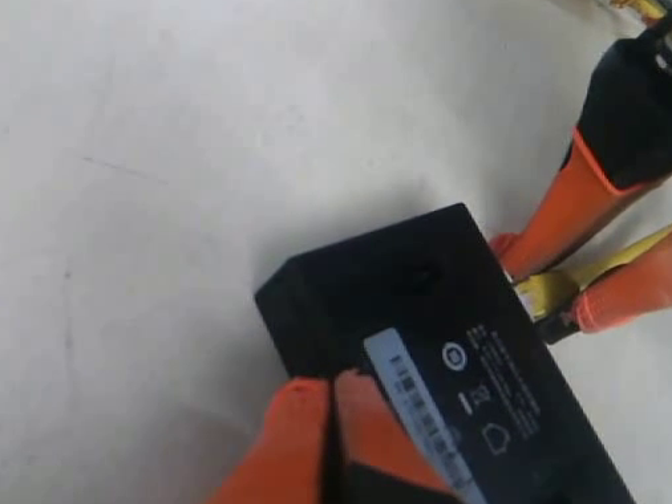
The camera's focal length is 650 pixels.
[request] Depth of the spot at pixel (44, 439) from the viewer? Use millimeters. A rough figure will do. Digits only.
[reply] 121
[request] Which one's further back, the spot at pixel (563, 32) or the spot at pixel (274, 312)?
[reply] spot at pixel (563, 32)
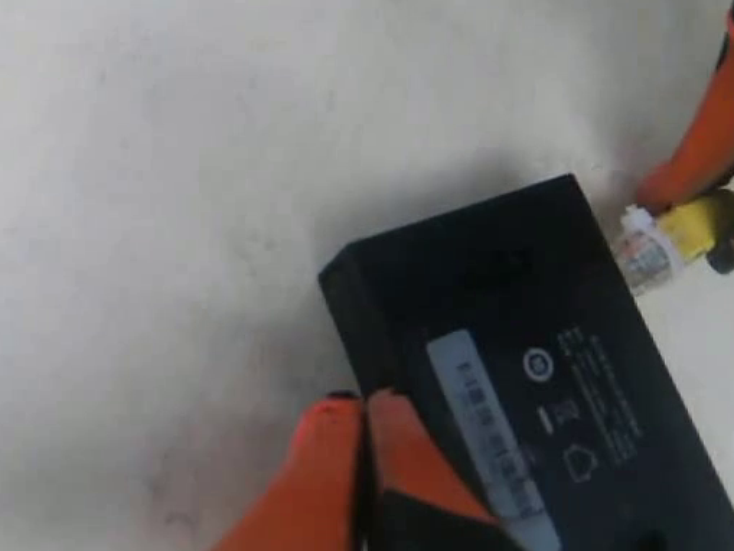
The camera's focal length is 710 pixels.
[request] Depth of the spot at pixel (231, 39) from the viewer? Use millimeters. A rough figure will do. Digits only.
[reply] 154
[request] Which one's further back, the spot at pixel (691, 359) or the spot at pixel (85, 117)?
[reply] spot at pixel (691, 359)
